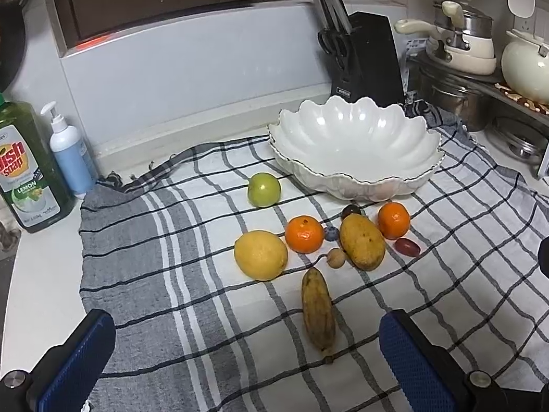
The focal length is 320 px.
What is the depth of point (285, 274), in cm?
37.0
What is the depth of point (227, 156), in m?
0.58
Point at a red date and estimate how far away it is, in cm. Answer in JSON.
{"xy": [407, 247], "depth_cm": 36.1}
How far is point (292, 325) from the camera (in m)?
0.32
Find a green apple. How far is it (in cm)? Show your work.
Position in the image: (264, 190)
Edges: (264, 172), (264, 207)
Apparent size = 207 - 172 = 35 px
Real size ≈ 4.9 cm
Distance from the camera = focal length × real size / apparent size = 320 × 4.9 / 35 = 44.8 cm
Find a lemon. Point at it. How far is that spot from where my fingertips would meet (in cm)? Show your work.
Where the fingertips would meet: pixel (246, 303), depth ≈ 13.1 cm
Lemon: pixel (260, 255), depth ≈ 33.9 cm
Ahead = object depth - fingertip depth = 33.9 - 13.1 = 20.8 cm
Right of the fingertips ≈ 1.4 cm
Down from the fingertips ≈ 0.3 cm
Distance = √(ahead² + right² + down²) = √(20.8² + 1.4² + 0.3²) = 20.8 cm
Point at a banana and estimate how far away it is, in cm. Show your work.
Position in the image: (319, 317)
Edges: (302, 316), (335, 314)
Apparent size = √((335 - 302)² + (316 - 314)²) = 33 px
Real size ≈ 3.3 cm
Distance from the camera = focal length × real size / apparent size = 320 × 3.3 / 33 = 32.0 cm
